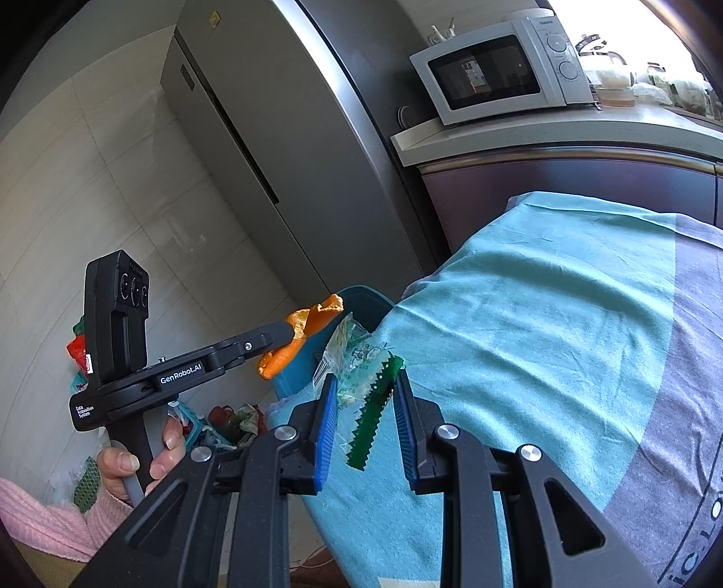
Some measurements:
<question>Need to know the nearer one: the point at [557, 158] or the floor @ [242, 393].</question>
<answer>Looks like the point at [557, 158].</answer>
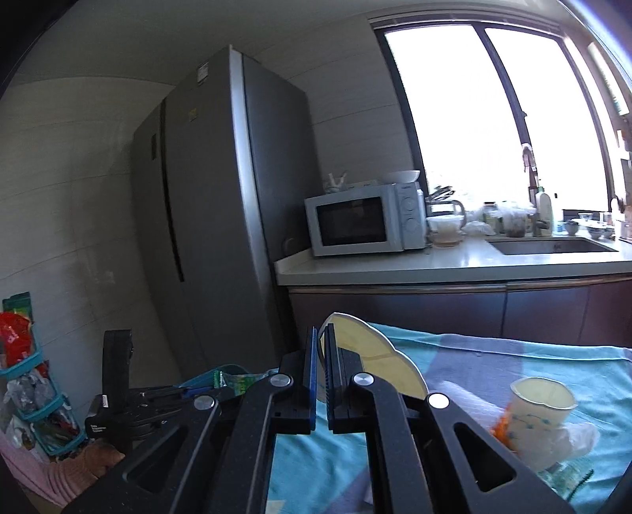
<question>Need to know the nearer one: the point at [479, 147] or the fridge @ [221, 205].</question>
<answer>Looks like the fridge @ [221, 205].</answer>
